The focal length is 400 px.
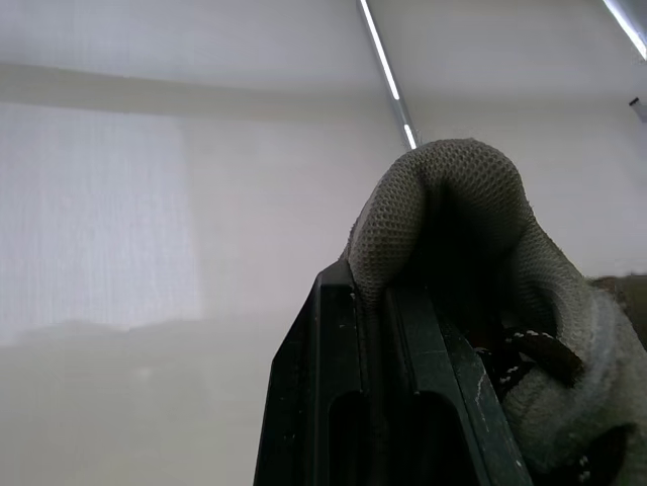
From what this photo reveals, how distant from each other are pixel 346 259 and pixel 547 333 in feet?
0.140

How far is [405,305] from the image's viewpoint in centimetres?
7.4

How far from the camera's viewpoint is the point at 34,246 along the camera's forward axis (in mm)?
642

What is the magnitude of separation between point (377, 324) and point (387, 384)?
0.012m

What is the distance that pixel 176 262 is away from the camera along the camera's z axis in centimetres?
69.9

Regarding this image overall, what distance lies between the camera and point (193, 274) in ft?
2.294

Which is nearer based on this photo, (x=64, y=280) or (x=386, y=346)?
(x=386, y=346)

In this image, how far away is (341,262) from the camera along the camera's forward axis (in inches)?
3.30

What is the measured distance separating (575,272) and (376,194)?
0.136 feet

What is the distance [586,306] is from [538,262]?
12mm

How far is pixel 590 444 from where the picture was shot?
6.8 centimetres

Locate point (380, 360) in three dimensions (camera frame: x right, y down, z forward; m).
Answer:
(0.010, 0.021, 0.072)

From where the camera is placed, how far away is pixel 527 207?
8.2 cm

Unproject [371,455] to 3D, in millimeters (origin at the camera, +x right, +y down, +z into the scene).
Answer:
(7, 34, 63)

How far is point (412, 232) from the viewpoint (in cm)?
7.4

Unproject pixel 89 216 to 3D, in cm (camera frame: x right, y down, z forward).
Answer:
(-41.0, -4.6, 68.2)

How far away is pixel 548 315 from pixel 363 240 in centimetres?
4.0

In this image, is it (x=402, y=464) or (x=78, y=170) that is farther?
(x=78, y=170)

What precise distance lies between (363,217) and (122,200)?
732 mm

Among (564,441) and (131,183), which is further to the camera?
(131,183)

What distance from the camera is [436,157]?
0.252 ft
